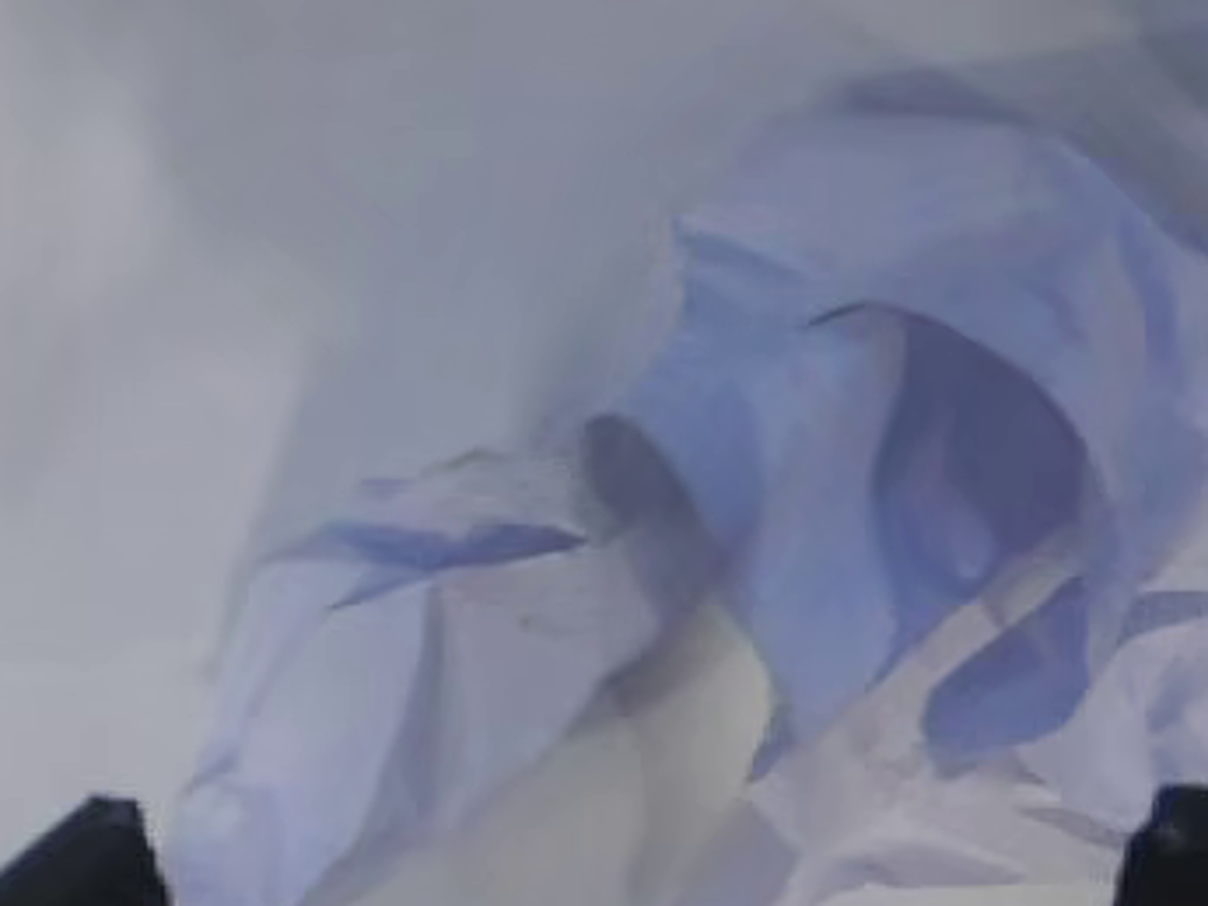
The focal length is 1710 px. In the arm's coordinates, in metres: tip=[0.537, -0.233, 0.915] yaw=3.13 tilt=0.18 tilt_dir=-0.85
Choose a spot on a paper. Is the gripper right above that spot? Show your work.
Paper: pixel (996, 453)
Spot straight below the gripper: (691, 544)
Gap right in the picture ≈ 0.030 m
Gap up in the picture ≈ 0.013 m
Picture right, in the arm's axes = (cos(yaw), sin(yaw)) = (cos(3.13), sin(3.13)) = (-1.000, 0.012)
Picture up, in the arm's axes = (-sin(yaw), cos(yaw)) = (-0.012, -1.000)
Move = gap right × picture right + gap up × picture up = 0.030 × (-1.000, 0.012) + 0.013 × (-0.012, -1.000) = (-0.030, -0.013) m
New position = tip + move = (0.537, -0.233) + (-0.030, -0.013) = (0.507, -0.246) m
Distance to move = √((-0.030)² + (-0.013)²) = 0.033 m
Lined up (within 0.02 m)? 0.033 ≥ 0.02, so no
